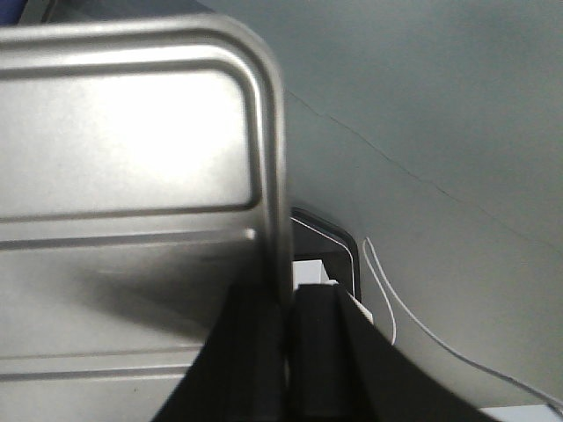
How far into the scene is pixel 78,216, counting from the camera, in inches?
4.4 inches

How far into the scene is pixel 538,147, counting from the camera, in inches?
39.5 inches

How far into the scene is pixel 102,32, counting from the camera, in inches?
3.7 inches

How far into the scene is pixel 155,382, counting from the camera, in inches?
5.0 inches

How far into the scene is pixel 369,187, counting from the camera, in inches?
37.6 inches

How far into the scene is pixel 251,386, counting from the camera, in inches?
2.9 inches

